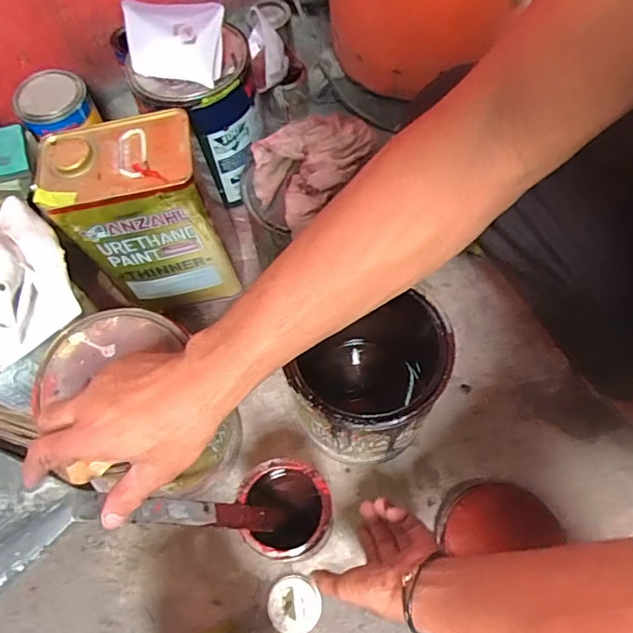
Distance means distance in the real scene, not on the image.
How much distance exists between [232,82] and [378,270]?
1.424ft

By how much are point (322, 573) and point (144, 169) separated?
440 millimetres

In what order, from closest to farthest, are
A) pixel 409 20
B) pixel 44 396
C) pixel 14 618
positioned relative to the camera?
pixel 44 396
pixel 14 618
pixel 409 20

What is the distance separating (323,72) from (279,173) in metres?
0.346

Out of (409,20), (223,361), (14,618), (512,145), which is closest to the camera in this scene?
(512,145)

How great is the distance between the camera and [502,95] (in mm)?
278

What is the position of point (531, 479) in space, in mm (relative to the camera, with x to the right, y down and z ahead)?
(259, 198, 621)

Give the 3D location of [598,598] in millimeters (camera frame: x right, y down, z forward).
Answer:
(155, 156, 280)

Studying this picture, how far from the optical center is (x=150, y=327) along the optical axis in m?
0.496

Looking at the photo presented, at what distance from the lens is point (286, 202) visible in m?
0.557

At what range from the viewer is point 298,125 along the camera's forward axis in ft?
1.929

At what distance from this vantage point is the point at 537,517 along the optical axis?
59.2 centimetres

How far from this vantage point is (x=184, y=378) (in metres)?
0.350

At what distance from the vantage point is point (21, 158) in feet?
2.155

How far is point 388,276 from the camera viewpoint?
325mm

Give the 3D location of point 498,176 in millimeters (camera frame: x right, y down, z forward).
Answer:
(101, -78, 298)

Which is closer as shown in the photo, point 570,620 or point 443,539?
point 570,620

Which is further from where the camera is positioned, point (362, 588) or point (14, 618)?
point (14, 618)

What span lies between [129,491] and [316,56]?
82.9 cm

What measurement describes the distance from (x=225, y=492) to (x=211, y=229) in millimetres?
315

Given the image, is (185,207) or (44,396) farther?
(185,207)

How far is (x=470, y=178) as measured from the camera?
0.966 feet

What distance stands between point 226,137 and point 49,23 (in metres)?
0.307
